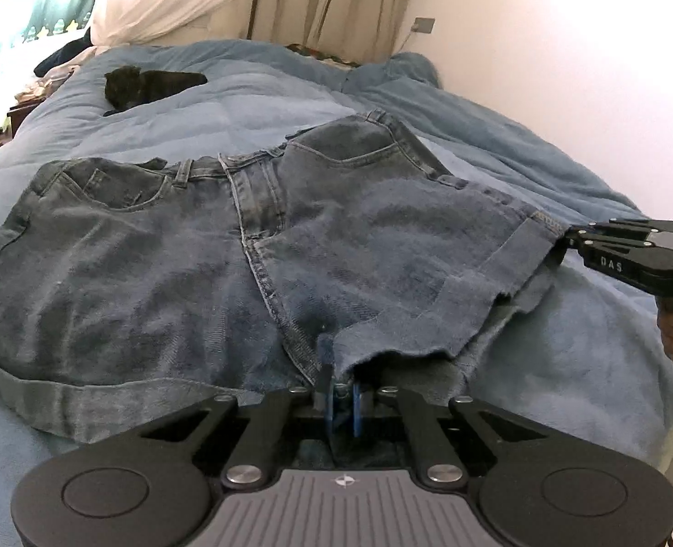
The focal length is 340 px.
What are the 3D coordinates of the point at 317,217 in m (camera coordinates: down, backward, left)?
(-0.046, -0.279, 0.016)

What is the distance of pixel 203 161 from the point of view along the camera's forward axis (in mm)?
313

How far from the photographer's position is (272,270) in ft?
0.705

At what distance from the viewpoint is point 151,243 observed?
0.697 feet

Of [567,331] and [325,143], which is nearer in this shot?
[567,331]

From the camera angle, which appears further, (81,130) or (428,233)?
(81,130)

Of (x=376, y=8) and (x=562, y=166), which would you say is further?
(x=376, y=8)

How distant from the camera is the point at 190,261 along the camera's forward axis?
22.6 cm

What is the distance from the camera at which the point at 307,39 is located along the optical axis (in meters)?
1.479

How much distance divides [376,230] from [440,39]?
1552 mm

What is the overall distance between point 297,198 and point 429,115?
0.926m

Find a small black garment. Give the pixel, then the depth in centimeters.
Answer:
[139,86], 79.8 centimeters

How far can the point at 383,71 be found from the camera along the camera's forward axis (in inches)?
51.74

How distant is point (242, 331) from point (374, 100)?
1274 mm

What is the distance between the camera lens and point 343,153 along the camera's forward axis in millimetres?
322

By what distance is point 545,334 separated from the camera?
210 millimetres

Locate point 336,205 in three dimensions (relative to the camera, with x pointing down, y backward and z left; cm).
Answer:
(-5.9, -28.9, 0.0)

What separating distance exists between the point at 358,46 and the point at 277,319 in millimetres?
1892
